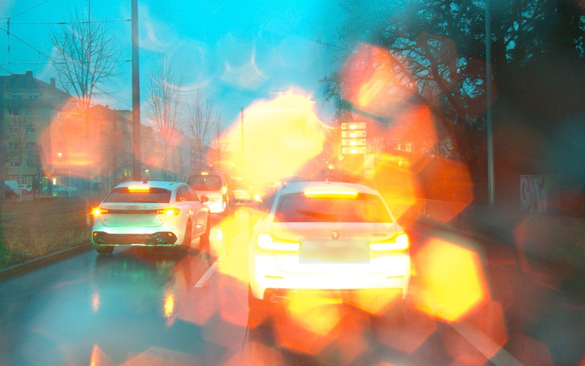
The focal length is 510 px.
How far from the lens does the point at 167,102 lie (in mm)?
25109

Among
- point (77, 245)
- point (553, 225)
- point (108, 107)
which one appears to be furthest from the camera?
point (108, 107)

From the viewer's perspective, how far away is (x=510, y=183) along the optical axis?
14.8 meters

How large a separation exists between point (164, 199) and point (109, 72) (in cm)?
707

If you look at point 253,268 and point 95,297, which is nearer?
point 253,268

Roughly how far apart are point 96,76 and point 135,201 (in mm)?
7347

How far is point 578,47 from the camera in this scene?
947 cm

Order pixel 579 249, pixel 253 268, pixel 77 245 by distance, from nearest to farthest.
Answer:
pixel 253 268 → pixel 579 249 → pixel 77 245

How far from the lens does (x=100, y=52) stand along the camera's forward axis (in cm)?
1503

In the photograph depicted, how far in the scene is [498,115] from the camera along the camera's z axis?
15068 mm

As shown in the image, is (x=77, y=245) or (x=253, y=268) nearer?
(x=253, y=268)

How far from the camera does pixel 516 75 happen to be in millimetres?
14353

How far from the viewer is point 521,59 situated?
1384 cm

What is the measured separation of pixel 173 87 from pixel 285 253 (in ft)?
71.3

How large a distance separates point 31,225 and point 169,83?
1030 centimetres

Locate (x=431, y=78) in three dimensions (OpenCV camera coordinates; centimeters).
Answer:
(626, -449, 2283)

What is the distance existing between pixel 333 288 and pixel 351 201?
0.85 meters

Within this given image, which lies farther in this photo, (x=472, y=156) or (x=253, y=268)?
(x=472, y=156)

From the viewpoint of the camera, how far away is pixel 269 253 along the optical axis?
5.15 m

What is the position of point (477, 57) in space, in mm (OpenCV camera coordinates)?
(5469, -3526, 14937)

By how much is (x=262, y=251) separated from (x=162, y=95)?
854 inches

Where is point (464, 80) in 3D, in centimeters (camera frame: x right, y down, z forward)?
(534, -302, 1565)

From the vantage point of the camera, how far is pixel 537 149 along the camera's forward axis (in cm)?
1466
